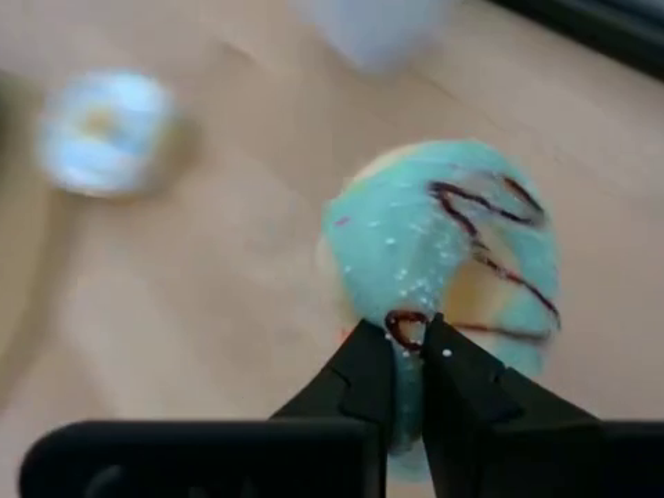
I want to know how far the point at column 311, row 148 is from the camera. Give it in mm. 251 millimeters.
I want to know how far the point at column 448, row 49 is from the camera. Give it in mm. 244 millimeters.
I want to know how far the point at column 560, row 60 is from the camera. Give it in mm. 219 millimeters.
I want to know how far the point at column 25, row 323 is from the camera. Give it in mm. 271 millimeters.
